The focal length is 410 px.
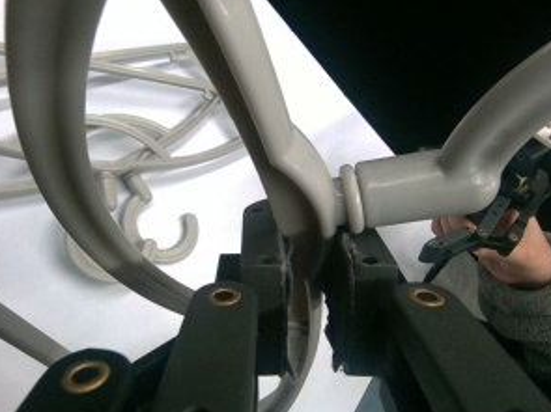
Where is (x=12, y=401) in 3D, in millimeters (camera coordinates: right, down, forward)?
(-157, 117, 235)

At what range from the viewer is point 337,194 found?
0.089 meters

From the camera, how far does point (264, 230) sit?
0.094 metres

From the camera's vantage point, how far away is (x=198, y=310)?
0.068m

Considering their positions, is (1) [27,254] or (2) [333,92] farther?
(2) [333,92]

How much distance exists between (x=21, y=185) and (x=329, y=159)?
13.30 inches

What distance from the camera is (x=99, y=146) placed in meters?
0.339

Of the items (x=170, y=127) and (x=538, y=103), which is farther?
(x=170, y=127)

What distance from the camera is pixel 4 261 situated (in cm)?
26.3

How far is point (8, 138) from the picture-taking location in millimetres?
299

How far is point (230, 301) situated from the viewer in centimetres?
7.0

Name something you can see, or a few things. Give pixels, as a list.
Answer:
- hanger (290,161)

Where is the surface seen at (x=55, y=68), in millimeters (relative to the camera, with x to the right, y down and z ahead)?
(-34, -21, 61)

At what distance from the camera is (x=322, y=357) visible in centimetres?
37.5

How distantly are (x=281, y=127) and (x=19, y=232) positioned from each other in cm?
27.2

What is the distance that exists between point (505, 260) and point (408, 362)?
354 millimetres

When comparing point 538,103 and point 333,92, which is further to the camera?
point 333,92

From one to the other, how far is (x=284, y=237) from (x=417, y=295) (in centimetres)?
3.1
